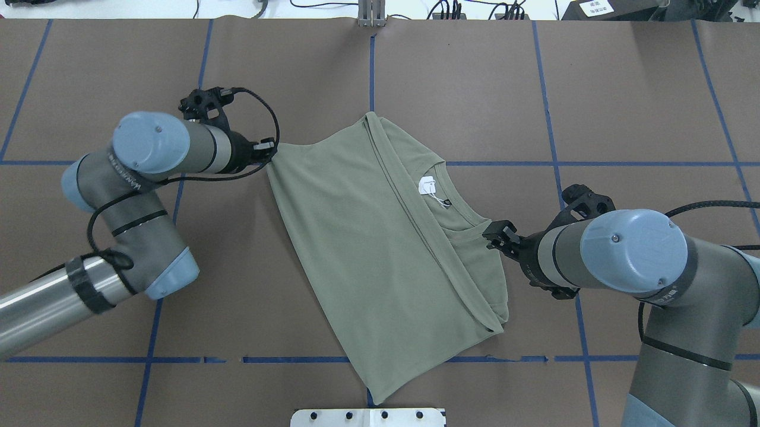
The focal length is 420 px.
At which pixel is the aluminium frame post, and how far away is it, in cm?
(371, 13), 99.1 cm
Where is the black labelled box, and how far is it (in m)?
(589, 10), 1.098 m
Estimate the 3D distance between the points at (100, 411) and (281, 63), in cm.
79.0
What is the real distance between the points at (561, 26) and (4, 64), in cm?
134.2
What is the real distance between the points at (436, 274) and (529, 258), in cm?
29.1
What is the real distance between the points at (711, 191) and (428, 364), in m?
0.710
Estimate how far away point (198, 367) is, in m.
0.749
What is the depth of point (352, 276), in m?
0.795
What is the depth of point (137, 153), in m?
0.503
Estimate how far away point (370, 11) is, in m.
0.987
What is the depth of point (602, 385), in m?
0.745
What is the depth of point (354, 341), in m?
0.754
